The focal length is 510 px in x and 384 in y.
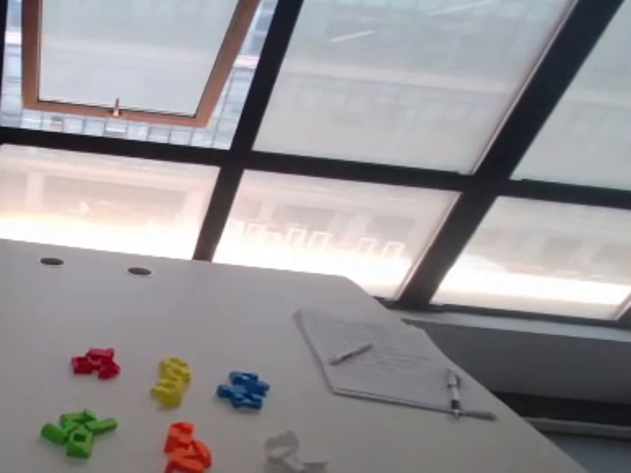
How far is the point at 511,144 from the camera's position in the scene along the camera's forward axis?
2060mm

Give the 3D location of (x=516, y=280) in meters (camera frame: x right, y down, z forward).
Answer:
(0.714, 0.243, 2.507)

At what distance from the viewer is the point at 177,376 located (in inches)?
25.90

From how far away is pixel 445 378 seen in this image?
0.904 m

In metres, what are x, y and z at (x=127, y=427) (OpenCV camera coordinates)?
(-0.192, 0.285, 0.526)

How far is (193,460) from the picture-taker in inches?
19.71

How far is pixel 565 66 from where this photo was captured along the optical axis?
1.954 m

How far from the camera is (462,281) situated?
2341mm

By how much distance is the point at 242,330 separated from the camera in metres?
0.879

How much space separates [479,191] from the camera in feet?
6.988

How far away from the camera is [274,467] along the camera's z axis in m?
0.547

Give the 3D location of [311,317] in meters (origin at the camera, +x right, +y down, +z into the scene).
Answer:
(-0.005, 0.201, 1.026)
